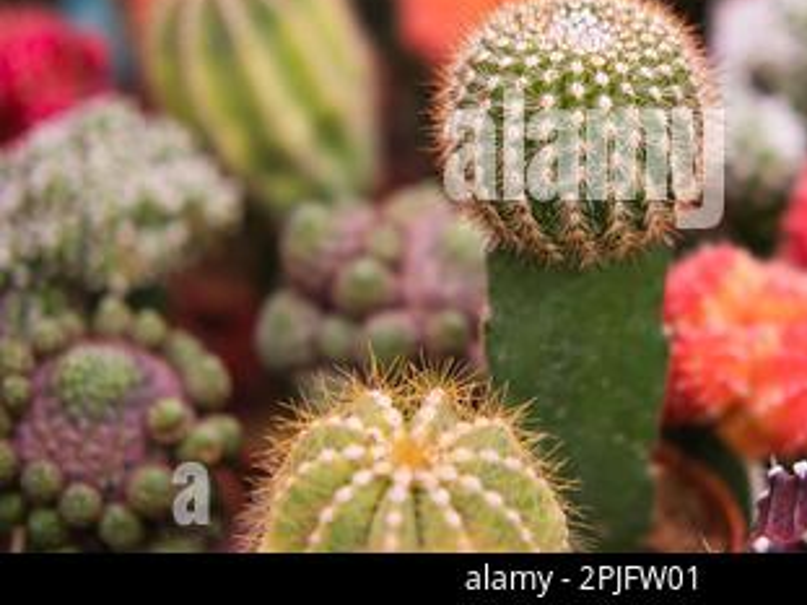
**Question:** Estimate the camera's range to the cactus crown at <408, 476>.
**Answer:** 0.331 meters

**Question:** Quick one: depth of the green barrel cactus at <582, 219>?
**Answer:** 0.365 meters

